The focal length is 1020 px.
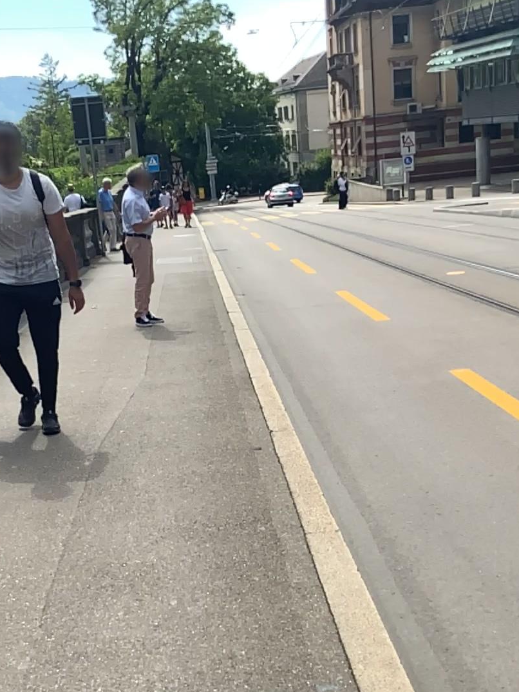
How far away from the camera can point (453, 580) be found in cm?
406

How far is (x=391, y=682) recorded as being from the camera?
303cm

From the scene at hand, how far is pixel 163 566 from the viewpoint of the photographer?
13.5ft

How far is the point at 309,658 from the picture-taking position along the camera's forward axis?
3.23 metres

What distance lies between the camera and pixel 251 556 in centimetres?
419
